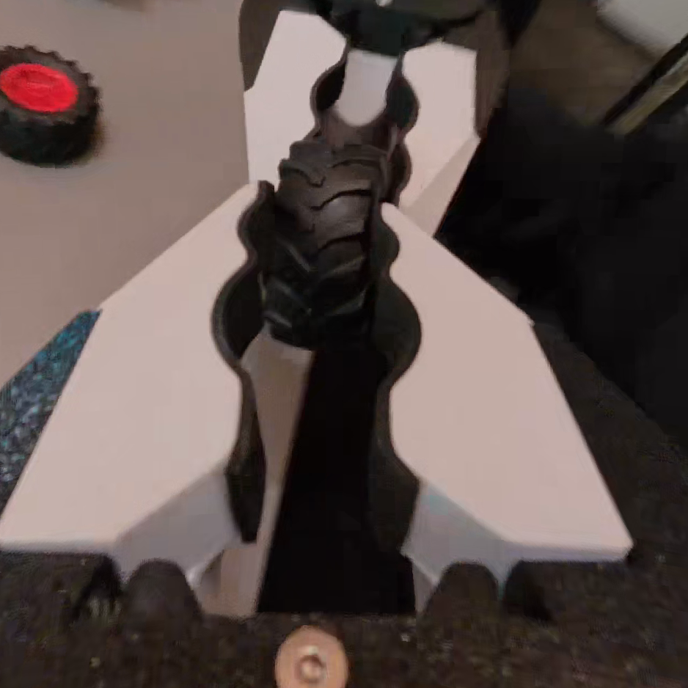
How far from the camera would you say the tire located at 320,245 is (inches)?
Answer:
5.1
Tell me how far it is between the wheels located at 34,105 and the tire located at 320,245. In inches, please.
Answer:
7.7
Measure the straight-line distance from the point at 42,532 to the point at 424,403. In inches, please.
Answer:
1.9
